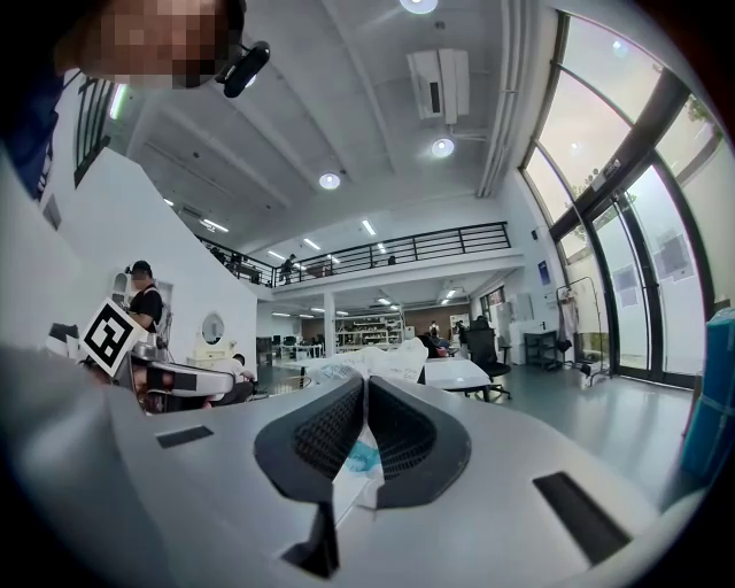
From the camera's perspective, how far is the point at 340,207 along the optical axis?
537.2cm

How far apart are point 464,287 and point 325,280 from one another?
4.50 meters

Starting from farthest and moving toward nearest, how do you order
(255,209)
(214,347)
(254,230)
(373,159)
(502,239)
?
(254,230) → (255,209) → (373,159) → (502,239) → (214,347)

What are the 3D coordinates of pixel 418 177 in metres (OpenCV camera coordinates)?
(1.612, -3.550, 4.625)

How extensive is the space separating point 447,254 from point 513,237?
6.142ft

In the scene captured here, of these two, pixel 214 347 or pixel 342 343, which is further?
pixel 342 343

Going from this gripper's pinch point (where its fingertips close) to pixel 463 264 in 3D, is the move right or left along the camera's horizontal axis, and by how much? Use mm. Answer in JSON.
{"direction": "right", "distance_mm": 2440}

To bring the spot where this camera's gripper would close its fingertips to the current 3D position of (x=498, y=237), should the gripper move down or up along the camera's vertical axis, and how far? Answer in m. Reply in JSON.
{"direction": "up", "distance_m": 1.550}

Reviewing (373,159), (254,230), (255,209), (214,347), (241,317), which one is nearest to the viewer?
(214,347)

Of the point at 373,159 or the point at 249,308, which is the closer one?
the point at 249,308

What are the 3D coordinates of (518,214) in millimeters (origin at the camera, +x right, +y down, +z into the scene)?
(3674, -1887, 3139)

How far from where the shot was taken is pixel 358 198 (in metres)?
5.21

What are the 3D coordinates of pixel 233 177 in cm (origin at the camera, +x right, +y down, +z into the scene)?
(-427.2, -370.0, 410.1)

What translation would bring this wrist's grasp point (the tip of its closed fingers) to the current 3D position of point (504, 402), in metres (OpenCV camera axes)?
(1.942, 1.493, 1.665)

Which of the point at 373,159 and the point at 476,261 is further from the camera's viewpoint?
the point at 373,159

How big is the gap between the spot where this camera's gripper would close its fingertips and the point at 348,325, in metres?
5.40

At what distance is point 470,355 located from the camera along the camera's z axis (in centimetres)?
237.9

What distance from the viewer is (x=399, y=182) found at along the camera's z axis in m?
4.82

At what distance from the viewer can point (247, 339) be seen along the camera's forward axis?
3.29 m

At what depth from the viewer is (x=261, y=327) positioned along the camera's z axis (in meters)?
5.82

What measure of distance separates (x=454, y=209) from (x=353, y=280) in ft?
12.09

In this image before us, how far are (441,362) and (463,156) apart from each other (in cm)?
526.8

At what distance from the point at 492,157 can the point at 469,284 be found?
12.167 ft

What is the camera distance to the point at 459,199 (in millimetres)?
4489

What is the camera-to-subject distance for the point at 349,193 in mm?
5257

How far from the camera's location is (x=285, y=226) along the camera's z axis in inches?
232.42

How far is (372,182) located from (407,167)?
3.928 feet
